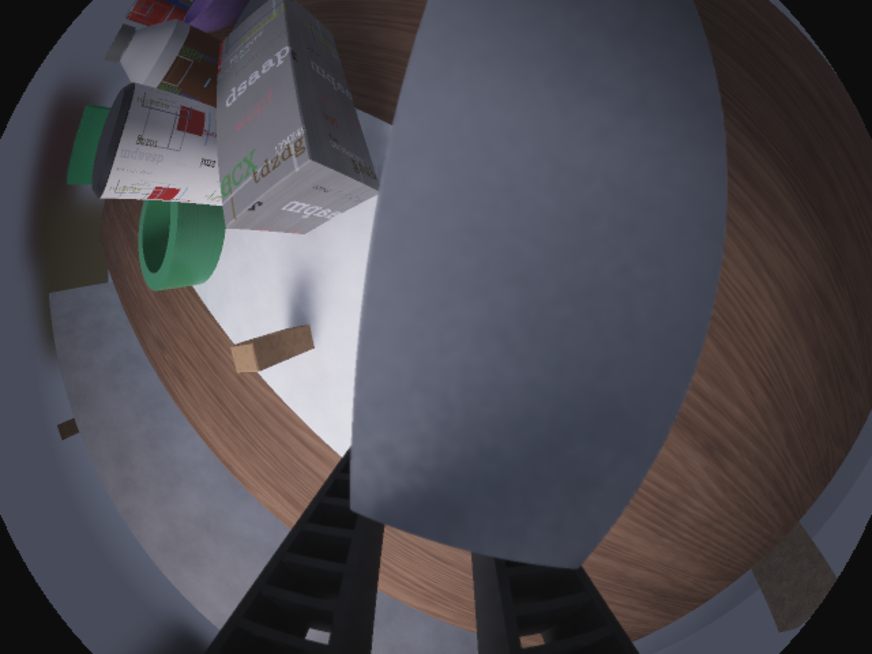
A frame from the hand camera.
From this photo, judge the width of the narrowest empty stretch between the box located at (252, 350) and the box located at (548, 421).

11 cm.

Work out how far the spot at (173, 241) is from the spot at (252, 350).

12 cm.

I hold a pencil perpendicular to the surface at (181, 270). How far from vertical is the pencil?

90°.

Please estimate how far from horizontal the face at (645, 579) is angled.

0°.

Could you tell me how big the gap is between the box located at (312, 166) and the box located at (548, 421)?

7 cm.

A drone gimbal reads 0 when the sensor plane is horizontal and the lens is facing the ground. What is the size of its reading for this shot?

19°.

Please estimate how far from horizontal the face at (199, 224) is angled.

90°.

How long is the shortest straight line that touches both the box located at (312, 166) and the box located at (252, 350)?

6 cm.

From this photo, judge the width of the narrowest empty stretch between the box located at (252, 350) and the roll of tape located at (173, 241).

10 cm.

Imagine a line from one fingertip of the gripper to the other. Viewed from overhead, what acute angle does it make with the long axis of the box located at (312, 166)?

69°.

